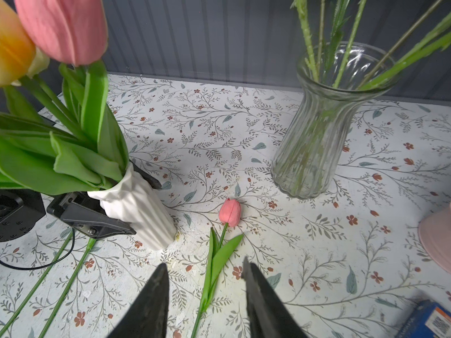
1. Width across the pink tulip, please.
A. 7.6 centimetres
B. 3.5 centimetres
B
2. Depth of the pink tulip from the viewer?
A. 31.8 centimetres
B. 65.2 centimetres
A
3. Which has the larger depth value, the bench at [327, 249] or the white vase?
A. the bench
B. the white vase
A
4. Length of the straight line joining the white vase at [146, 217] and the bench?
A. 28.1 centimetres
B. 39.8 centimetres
A
